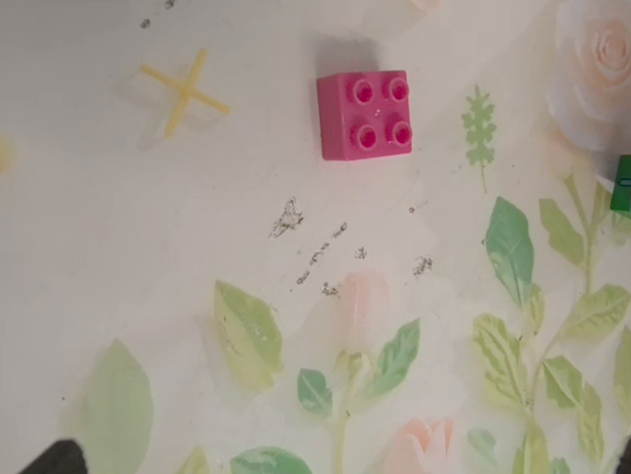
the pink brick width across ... 37 mm
